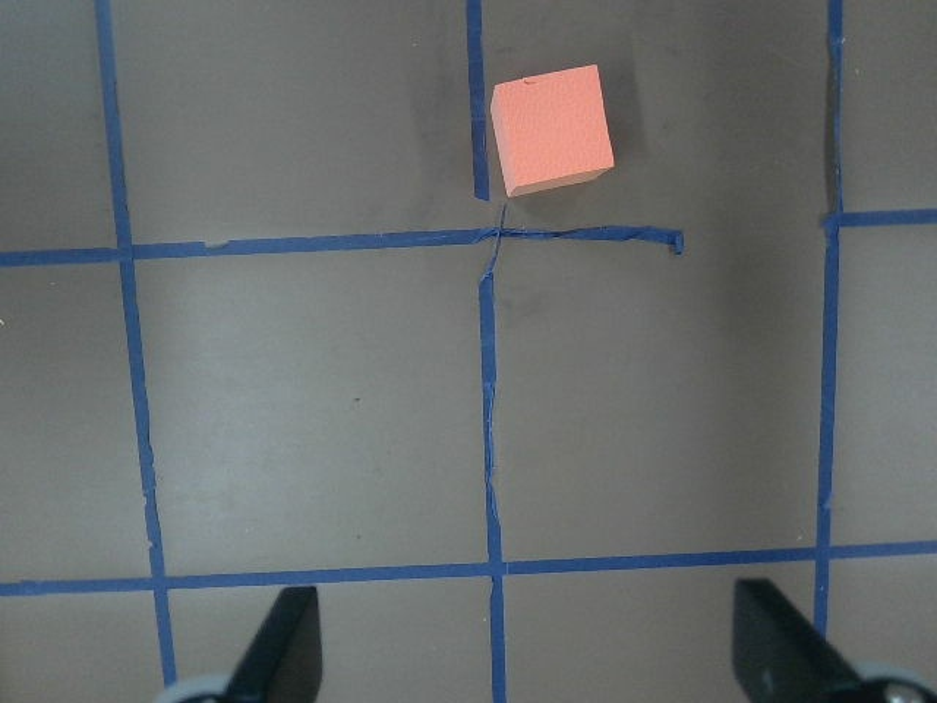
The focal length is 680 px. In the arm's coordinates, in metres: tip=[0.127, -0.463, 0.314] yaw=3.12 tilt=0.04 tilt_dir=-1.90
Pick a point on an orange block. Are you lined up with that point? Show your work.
Orange block: at (551, 131)
Where the gripper would land: (487, 407)
Offset right in the picture ≈ 0.037 m
Offset up in the picture ≈ 0.169 m
Picture right, in the arm's axes = (cos(yaw), sin(yaw)) = (cos(3.12), sin(3.12)) = (-1.000, 0.022)
Picture up, in the arm's axes = (-sin(yaw), cos(yaw)) = (-0.022, -1.000)
Move = offset right × picture right + offset up × picture up = 0.037 × (-1.000, 0.022) + 0.169 × (-0.022, -1.000) = (-0.041, -0.168) m
Goal = tip + move = (0.127, -0.463) + (-0.041, -0.168) = (0.086, -0.631) m
Distance to move = √((-0.041)² + (-0.168)²) = 0.173 m
Lined up (within 0.02 m)? 0.173 ≥ 0.02, so no
